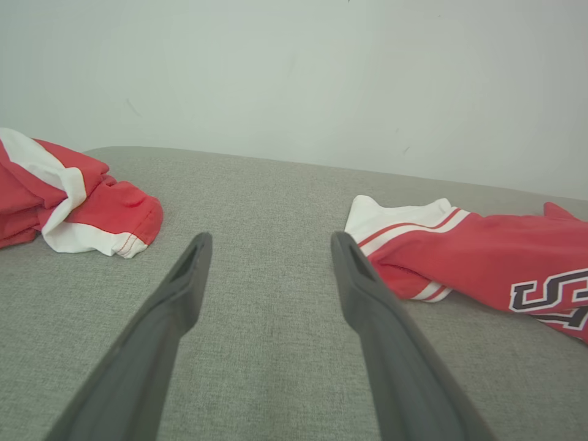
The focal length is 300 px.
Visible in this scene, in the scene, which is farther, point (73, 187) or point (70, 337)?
point (73, 187)

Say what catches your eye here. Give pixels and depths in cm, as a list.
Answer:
- garment (518, 258): 25.4 cm

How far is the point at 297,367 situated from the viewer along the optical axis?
0.634 feet

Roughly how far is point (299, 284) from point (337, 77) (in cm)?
49.1

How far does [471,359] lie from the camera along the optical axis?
216mm

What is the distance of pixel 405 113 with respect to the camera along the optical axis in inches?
24.99

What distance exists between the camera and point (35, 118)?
0.609m

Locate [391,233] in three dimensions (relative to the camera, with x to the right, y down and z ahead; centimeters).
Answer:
(8.0, 1.0, 25.2)

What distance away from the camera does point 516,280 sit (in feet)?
0.816

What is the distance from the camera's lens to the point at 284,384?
18.4 centimetres

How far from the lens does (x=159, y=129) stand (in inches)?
24.88

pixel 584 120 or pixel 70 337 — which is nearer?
pixel 70 337

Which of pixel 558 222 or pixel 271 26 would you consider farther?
pixel 271 26

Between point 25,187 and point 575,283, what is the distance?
459 mm

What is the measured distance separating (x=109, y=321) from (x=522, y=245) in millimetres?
337

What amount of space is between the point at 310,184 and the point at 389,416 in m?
0.358

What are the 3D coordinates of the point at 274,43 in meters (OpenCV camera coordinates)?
(-0.037, -0.332, 0.566)

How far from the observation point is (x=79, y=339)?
183 mm
